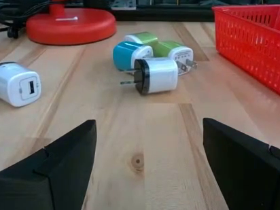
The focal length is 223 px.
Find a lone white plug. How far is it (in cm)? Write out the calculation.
Location: (15, 83)
Edges: (5, 101), (22, 66)
Size in the image = sqrt((22 - 5)^2 + (101 - 66)^2) = 39 px
True size: about 3.3 cm
Depth = focal length * true size / size in the image = 223 * 3.3 / 39 = 18.9 cm
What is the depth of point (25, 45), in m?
0.324
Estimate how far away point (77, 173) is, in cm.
7.9
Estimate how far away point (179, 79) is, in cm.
23.5
